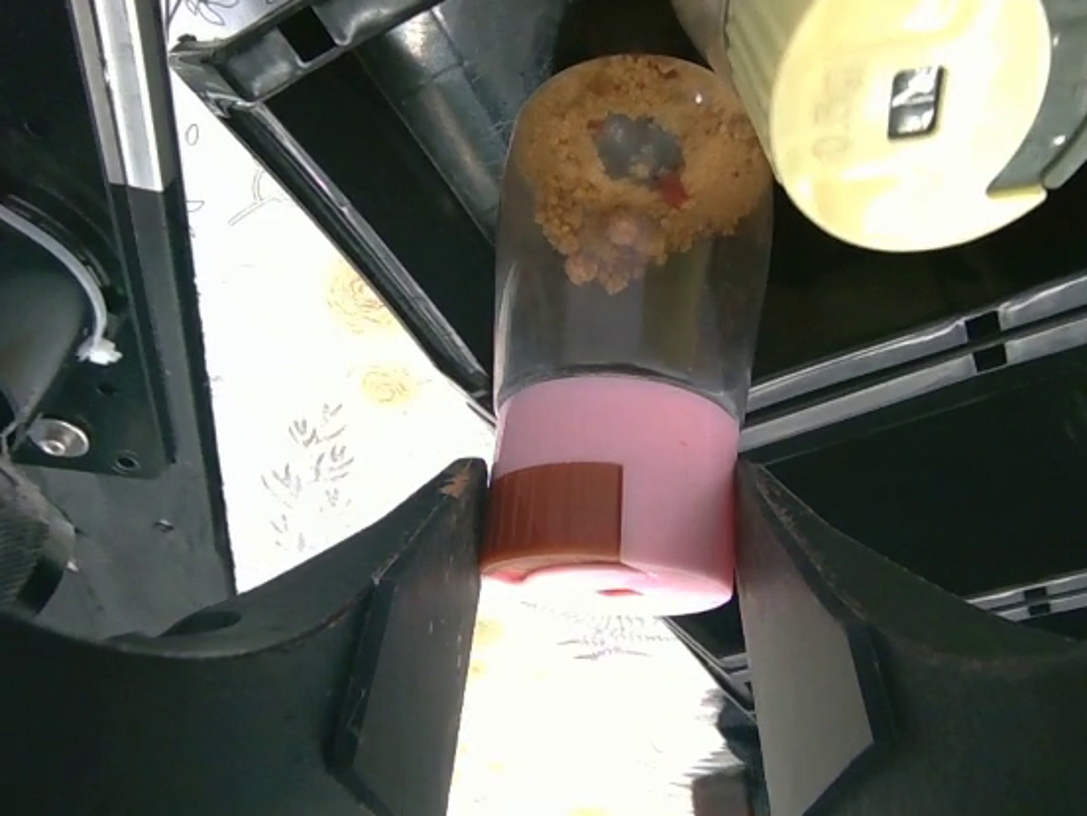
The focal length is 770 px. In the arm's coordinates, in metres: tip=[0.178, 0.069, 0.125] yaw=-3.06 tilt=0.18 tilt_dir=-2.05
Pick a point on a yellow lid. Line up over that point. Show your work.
Yellow lid: at (889, 36)
Spot straight below the gripper: (606, 475)
Offset right in the image ≈ 0.033 m
Offset up in the image ≈ 0.083 m
Image right, in the arm's axes = (cos(yaw), sin(yaw)) = (cos(-3.06), sin(-3.06)) = (-0.997, -0.082)
Image up, in the arm's axes = (-sin(yaw), cos(yaw)) = (0.082, -0.997)
Move = offset right × image right + offset up × image up = 0.033 × (-0.997, -0.082) + 0.083 × (0.082, -0.997) = (-0.026, -0.085) m
New position = tip + move = (0.178, 0.069) + (-0.026, -0.085) = (0.152, -0.016) m
Length of the move = √((-0.026)² + (-0.085)²) = 0.089 m
Lined up to begin with (within 0.02 m)? 0.089 ≥ 0.02, so no
